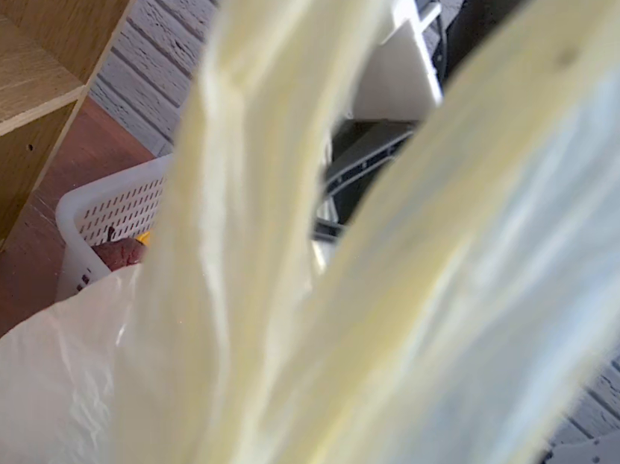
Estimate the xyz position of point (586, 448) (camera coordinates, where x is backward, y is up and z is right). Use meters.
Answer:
(-0.512, -0.177, 0.226)

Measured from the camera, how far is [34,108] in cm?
27.0

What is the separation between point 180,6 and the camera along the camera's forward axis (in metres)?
0.701

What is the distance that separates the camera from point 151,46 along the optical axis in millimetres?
724

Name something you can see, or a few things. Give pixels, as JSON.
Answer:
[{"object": "plastic bag", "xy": [351, 377]}]

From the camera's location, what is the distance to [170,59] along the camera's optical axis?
2.388 feet

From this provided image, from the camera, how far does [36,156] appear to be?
1.161 feet

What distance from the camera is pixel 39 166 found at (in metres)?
0.357

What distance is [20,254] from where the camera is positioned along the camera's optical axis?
404mm

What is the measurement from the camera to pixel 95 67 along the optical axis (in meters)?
0.329
